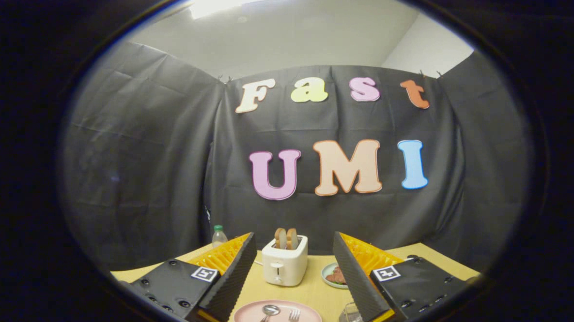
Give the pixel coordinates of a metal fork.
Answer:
(292, 319)

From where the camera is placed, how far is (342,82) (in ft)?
3.08

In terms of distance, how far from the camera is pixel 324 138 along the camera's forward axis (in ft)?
2.79

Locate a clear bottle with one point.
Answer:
(219, 236)

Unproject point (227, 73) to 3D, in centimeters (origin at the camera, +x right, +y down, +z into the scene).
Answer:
(-76.7, -127.0, 160.0)

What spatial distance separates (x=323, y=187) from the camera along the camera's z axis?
77.9cm

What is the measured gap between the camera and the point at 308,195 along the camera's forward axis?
79.0cm

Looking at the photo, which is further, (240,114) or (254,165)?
(240,114)

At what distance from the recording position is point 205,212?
2.966 ft

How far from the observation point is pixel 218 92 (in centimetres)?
117.2

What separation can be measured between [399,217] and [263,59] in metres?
2.16

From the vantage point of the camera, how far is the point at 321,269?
47.8 centimetres

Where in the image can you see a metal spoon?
[268, 311]

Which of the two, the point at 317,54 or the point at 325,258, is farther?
the point at 317,54

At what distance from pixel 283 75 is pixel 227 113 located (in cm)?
56.5

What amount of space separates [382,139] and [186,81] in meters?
1.45

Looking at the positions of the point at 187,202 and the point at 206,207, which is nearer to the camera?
the point at 187,202

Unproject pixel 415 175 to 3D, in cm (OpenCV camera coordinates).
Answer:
(68.6, 7.3, 64.0)

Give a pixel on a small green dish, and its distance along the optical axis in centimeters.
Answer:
(335, 274), 41.1 centimeters

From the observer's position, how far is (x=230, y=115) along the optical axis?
108.1 centimetres

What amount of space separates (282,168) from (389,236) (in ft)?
2.39

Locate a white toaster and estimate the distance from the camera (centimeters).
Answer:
(285, 265), 36.9 centimeters

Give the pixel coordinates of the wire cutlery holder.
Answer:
[351, 318]
